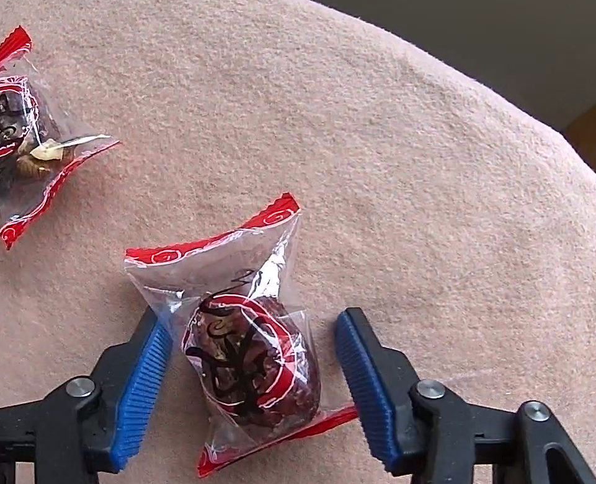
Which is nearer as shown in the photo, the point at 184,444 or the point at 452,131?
the point at 184,444

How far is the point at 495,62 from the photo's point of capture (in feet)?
1.86

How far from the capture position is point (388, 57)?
0.466 feet

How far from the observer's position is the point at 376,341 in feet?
0.33

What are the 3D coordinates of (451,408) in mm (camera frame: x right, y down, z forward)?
(34, 36, 74)

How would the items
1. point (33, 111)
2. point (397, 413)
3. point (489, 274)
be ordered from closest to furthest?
point (397, 413)
point (33, 111)
point (489, 274)

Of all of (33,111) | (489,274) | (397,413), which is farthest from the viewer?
(489,274)

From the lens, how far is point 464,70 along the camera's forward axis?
0.63 meters

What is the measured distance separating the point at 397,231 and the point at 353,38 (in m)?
0.08

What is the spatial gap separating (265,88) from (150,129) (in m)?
0.05

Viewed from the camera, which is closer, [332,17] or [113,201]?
[113,201]

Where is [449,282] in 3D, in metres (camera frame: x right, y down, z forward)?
(0.054, 0.015, 0.129)

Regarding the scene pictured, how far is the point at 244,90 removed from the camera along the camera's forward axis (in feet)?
0.44

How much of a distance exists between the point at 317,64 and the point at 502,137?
3.29 inches

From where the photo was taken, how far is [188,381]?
11.7 cm

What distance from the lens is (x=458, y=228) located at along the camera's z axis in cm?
13.2

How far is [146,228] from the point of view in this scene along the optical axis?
124 millimetres

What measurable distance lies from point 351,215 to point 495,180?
6.4 centimetres

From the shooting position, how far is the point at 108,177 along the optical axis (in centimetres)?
12.6

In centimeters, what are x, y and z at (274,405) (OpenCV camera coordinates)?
(-0.5, 4.2, 9.1)

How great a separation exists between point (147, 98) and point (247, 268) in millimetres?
80

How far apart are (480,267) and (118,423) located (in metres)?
0.12
